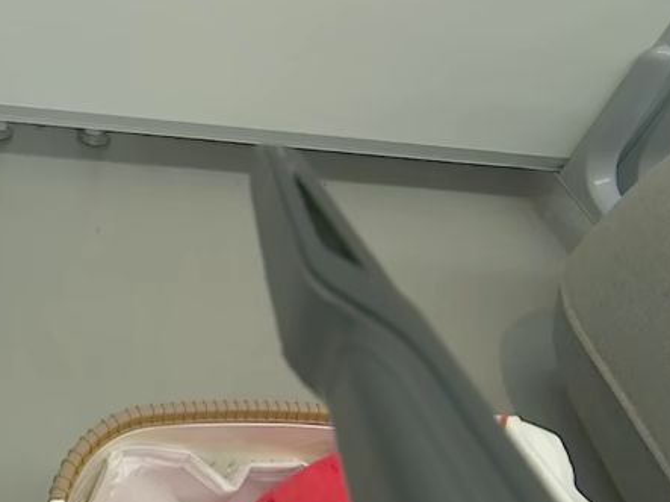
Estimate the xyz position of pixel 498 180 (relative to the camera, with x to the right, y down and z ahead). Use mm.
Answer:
(194, -91, 1008)

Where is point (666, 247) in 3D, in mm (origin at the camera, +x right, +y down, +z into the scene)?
(225, -8, 619)

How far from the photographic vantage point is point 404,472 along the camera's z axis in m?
0.074

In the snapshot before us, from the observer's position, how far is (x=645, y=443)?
631 millimetres

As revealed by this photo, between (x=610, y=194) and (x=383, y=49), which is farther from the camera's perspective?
(x=610, y=194)

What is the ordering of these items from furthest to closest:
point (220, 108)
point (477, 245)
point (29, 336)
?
1. point (477, 245)
2. point (220, 108)
3. point (29, 336)

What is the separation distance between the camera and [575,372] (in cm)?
70.1

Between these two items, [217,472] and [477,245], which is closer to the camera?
[217,472]

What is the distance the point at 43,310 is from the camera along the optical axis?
0.620 metres

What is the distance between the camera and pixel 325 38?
2.372 ft

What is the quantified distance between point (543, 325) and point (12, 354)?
1.731 feet

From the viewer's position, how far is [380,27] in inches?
28.85

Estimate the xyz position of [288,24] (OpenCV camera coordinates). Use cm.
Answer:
(-3.7, -21.3, 69.8)

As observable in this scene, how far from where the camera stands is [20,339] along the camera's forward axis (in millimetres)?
593

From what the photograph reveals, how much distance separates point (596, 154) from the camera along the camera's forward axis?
0.935 metres

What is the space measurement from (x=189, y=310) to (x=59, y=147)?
245 mm

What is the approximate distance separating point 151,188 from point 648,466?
1.546ft

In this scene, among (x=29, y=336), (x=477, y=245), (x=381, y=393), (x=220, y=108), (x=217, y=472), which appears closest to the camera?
(x=381, y=393)

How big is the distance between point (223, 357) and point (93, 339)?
115 millimetres

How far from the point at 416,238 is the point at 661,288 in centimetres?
29.3

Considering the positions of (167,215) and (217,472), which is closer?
(217,472)

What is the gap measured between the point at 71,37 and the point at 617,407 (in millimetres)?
527

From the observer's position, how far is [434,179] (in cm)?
96.9
